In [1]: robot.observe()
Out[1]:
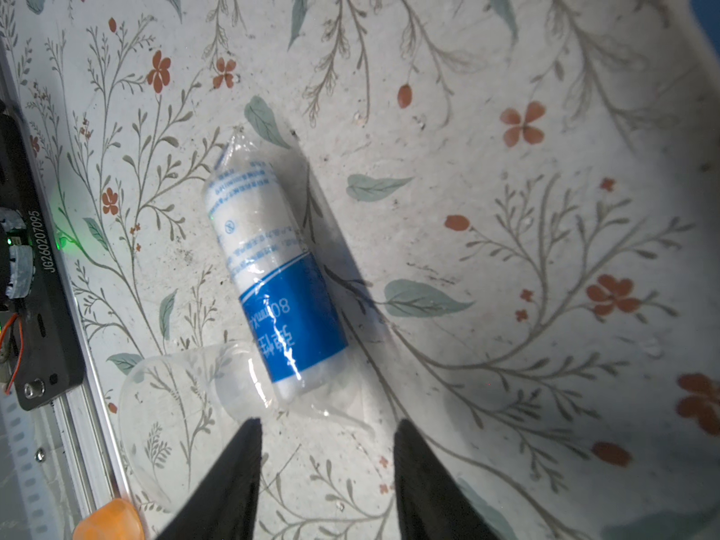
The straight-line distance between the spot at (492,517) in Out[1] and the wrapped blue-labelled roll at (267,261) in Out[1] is 11.9 centimetres.
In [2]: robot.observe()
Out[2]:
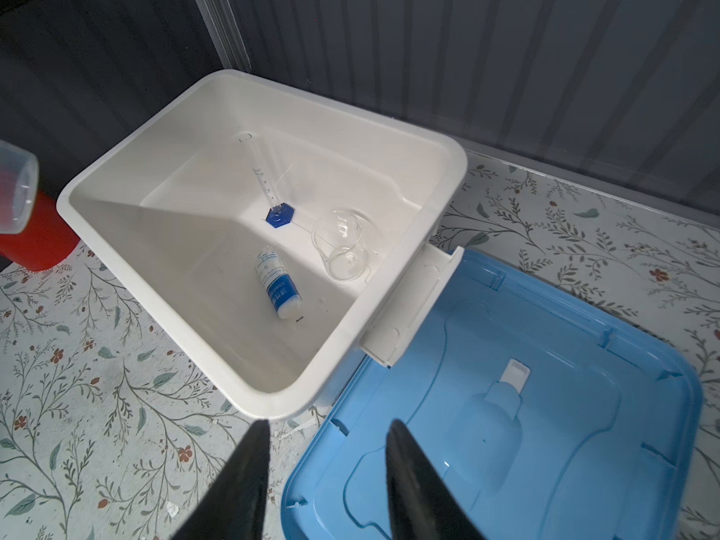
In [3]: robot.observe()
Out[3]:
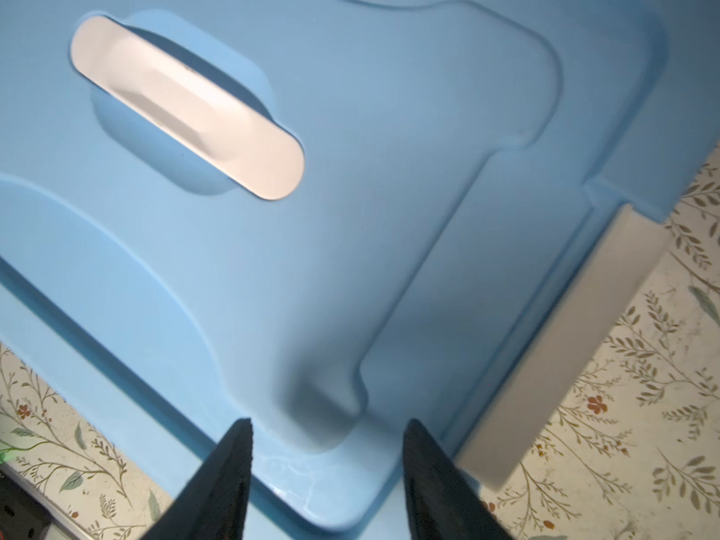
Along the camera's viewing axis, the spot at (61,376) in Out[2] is 36.0 centimetres out.
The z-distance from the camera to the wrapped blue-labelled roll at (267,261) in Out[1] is 10.7 centimetres.
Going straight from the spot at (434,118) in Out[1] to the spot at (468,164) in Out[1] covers 2.1 centimetres.
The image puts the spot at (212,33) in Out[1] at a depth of 14.2 centimetres.
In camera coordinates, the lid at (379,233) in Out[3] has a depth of 10.8 centimetres.
